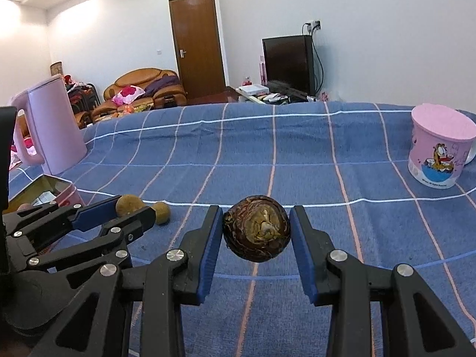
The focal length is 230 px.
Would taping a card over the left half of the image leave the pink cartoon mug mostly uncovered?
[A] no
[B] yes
[B]
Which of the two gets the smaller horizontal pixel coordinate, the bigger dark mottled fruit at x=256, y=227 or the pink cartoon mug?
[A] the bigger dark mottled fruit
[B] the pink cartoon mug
[A]
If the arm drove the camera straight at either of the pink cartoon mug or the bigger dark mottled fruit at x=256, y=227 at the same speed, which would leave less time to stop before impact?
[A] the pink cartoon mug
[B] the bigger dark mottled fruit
[B]
